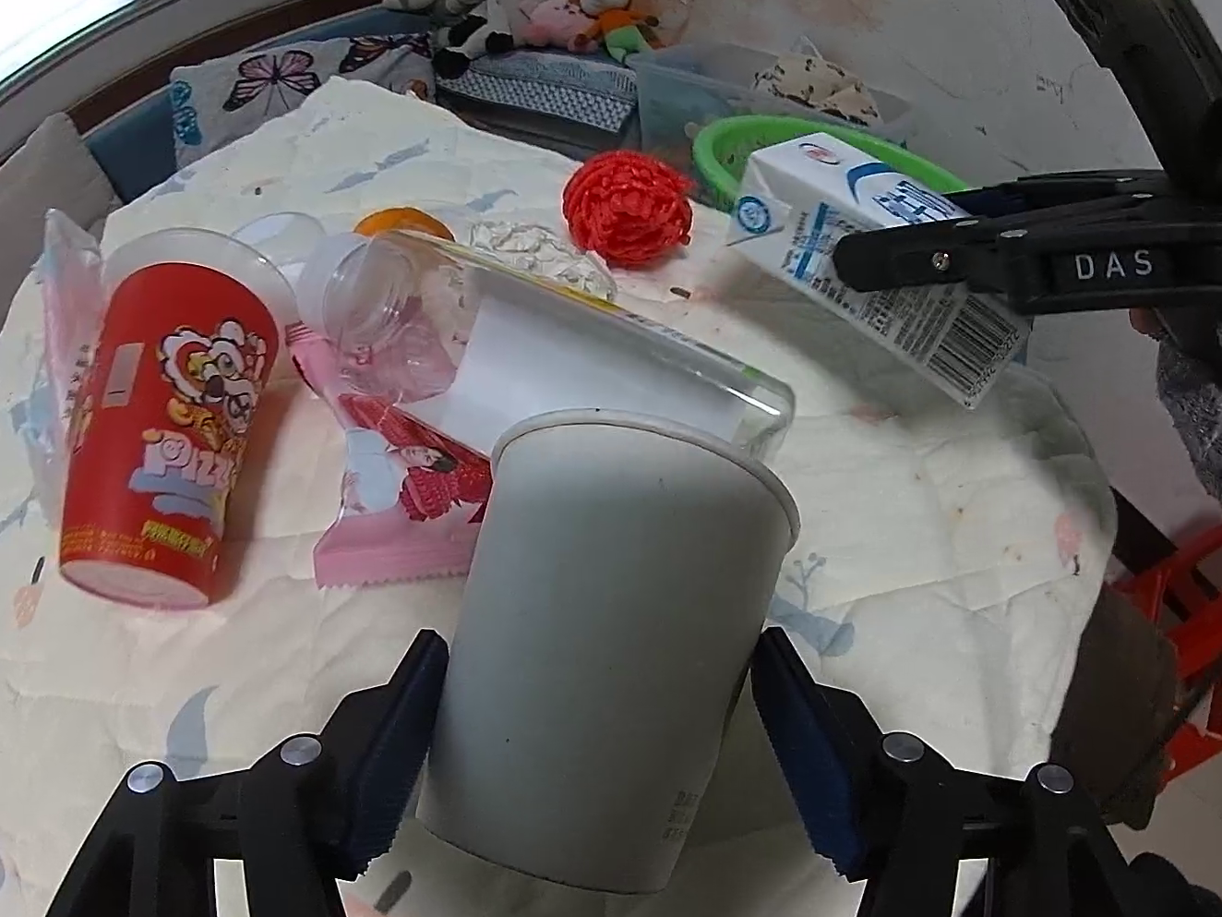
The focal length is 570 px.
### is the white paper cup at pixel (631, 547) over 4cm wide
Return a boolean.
true

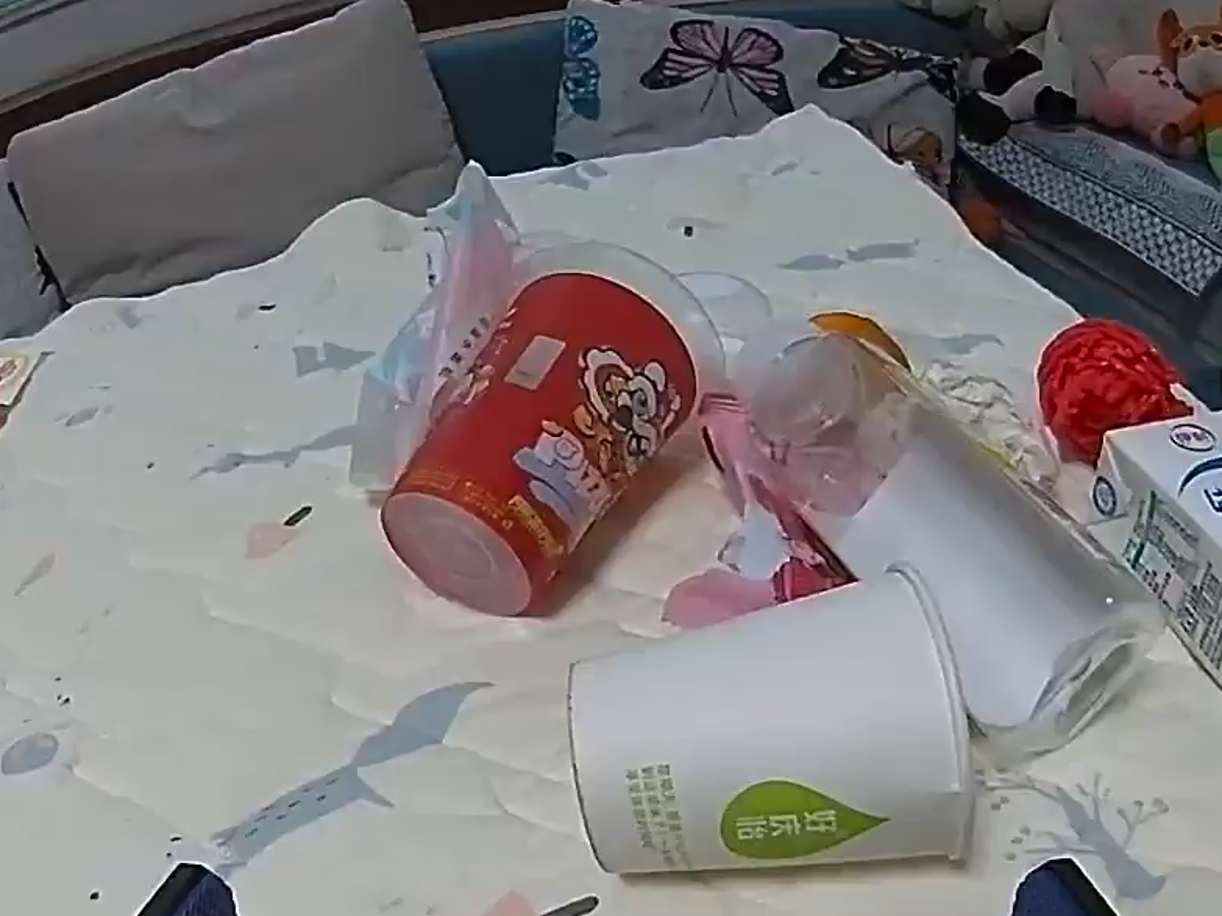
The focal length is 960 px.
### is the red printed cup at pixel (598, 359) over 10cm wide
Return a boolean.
false

